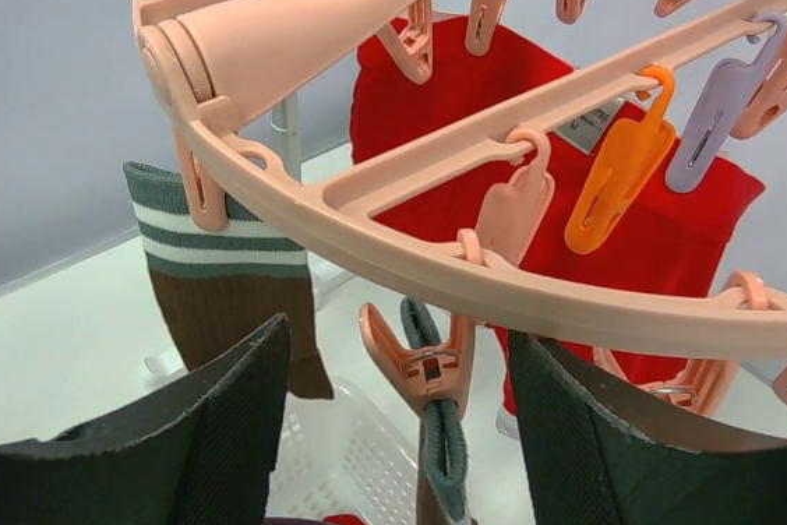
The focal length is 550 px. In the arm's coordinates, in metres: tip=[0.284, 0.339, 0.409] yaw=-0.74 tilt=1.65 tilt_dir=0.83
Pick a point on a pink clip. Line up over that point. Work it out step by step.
Pink clip: pixel (427, 367)
Where the gripper would land: (394, 339)
Offset right in the image ≈ 0.010 m
Offset up in the image ≈ -0.008 m
Image right, in the arm's axes = (cos(yaw), sin(yaw)) = (cos(-0.74), sin(-0.74)) = (0.738, -0.674)
Image up, in the arm's axes = (-sin(yaw), cos(yaw)) = (0.674, 0.738)
Move = offset right × image right + offset up × image up = 0.010 × (0.738, -0.674) + (-0.008) × (0.674, 0.738) = (0.002, -0.013) m
Target = tip + move = (0.284, 0.339) + (0.002, -0.013) = (0.286, 0.326) m
Distance to move = √(0.002² + (-0.013)²) = 0.013 m
Lined up to begin with (within 0.02 m)? 0.013 < 0.02, so yes
